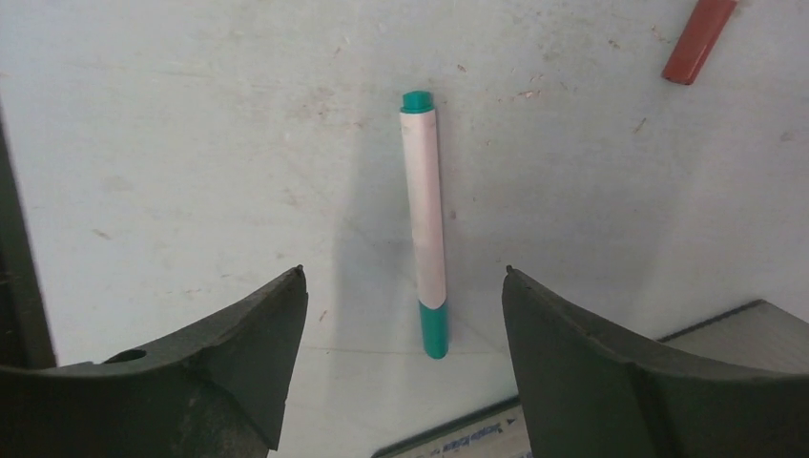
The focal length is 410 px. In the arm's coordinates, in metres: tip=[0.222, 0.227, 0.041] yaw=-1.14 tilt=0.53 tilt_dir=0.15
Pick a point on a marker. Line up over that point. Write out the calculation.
Marker: at (417, 114)
Spot straight below the gripper: (391, 238)
Offset right in the picture ≈ 0.009 m
Offset up in the picture ≈ 0.053 m
Picture right, in the arm's axes = (cos(yaw), sin(yaw)) = (cos(-1.14), sin(-1.14)) = (0.418, -0.909)
Picture up, in the arm's axes = (-sin(yaw), cos(yaw)) = (0.909, 0.418)
Move = offset right × picture right + offset up × picture up = 0.009 × (0.418, -0.909) + 0.053 × (0.909, 0.418) = (0.052, 0.014) m
Target = tip + move = (0.222, 0.227) + (0.052, 0.014) = (0.274, 0.241) m
Length of the move = √(0.052² + 0.014²) = 0.054 m
Already lined up (within 0.02 m)? 0.054 ≥ 0.02, so no
